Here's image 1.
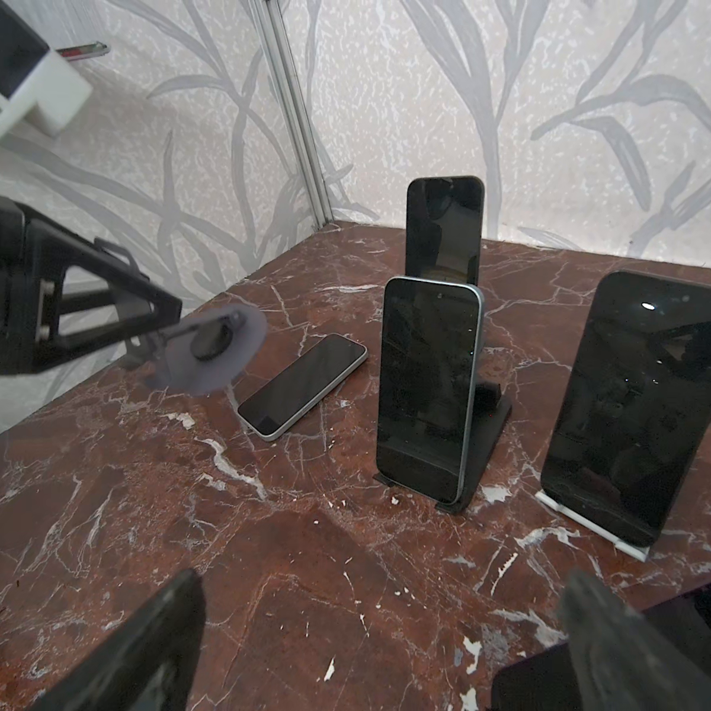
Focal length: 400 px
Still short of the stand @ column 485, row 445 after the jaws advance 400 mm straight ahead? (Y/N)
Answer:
N
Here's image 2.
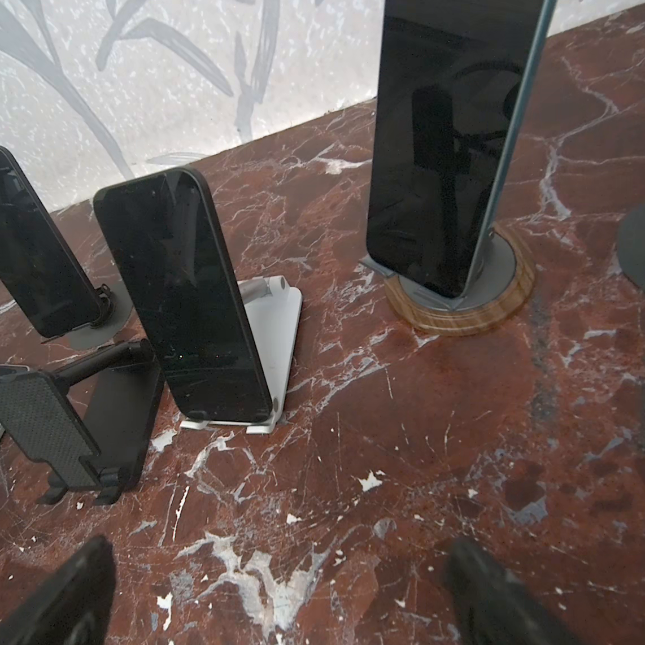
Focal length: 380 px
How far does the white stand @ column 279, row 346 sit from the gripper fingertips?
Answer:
193 mm
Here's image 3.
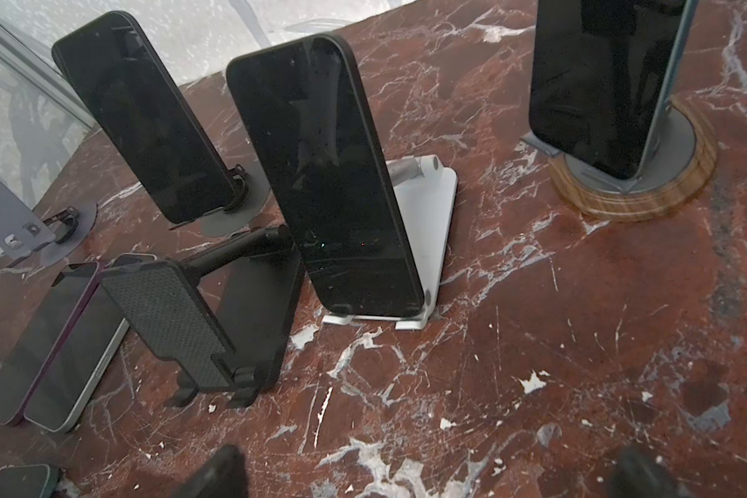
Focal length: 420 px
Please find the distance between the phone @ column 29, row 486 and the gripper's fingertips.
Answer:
375 mm
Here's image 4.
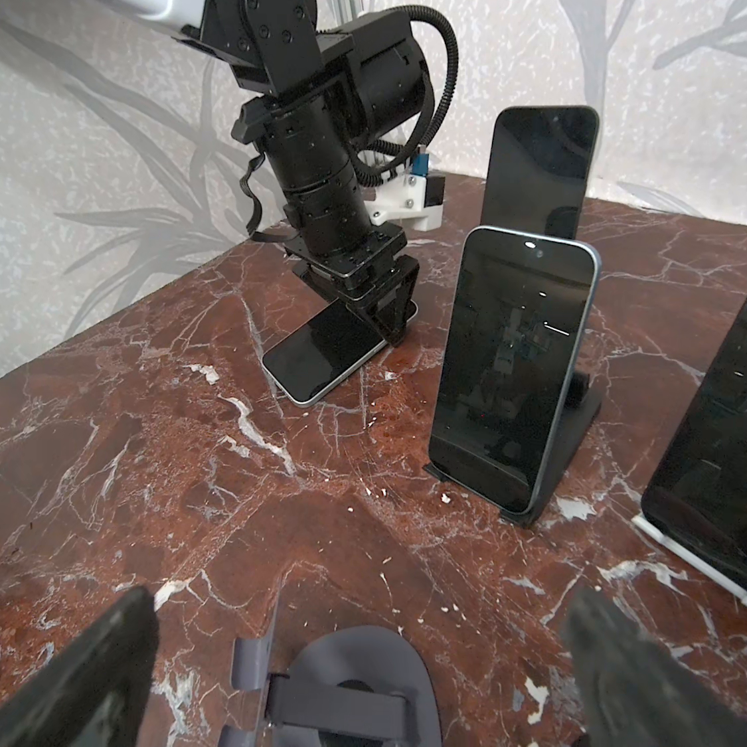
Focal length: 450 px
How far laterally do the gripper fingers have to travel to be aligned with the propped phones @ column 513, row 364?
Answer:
89 mm right
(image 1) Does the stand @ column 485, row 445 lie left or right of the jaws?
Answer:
right
